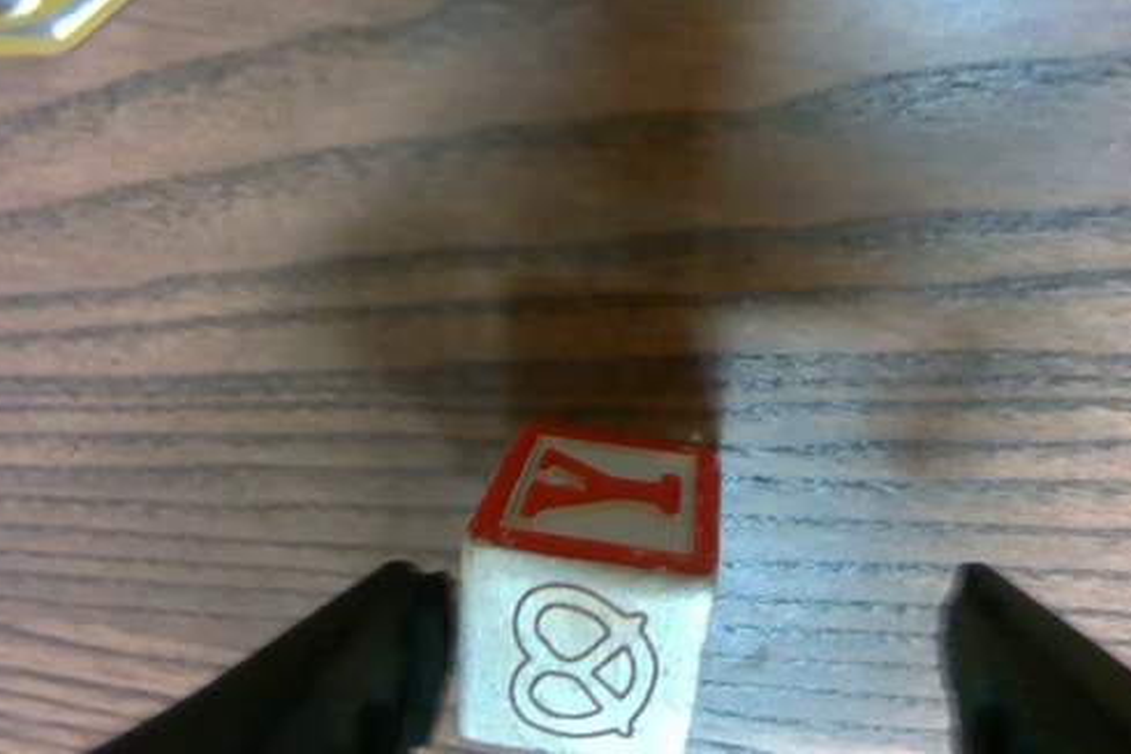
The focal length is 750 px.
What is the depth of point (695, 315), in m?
0.105
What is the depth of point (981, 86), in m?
0.092
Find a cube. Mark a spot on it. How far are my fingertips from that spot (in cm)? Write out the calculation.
Where the fingertips would meet: pixel (661, 606), depth ≈ 9.5 cm
Cube: pixel (590, 546), depth ≈ 8.5 cm
Forward = object depth − fingertip depth = 8.5 − 9.5 = -1.0 cm
Right of the fingertips ≈ -0.8 cm
Down from the fingertips ≈ -1.0 cm
Straight-line distance = √(forward² + right² + down²) = √((-1.0)² + (-0.8)² + (-1.0)²) = 1.6 cm
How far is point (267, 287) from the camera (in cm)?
10.8
